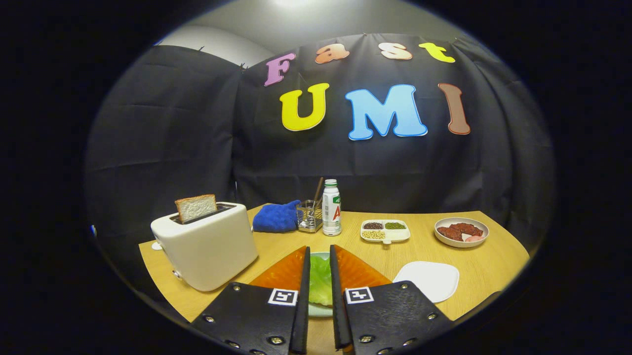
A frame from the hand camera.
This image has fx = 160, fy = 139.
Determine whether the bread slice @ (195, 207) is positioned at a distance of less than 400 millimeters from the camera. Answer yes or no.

yes

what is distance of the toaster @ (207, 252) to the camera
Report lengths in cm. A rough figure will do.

about 21 centimeters

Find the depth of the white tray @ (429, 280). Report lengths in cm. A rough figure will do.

about 20 centimeters

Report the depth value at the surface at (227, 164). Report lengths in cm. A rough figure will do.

about 106 centimeters

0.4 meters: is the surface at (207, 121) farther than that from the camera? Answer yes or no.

yes

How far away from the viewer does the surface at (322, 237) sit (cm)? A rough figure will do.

about 49 centimeters

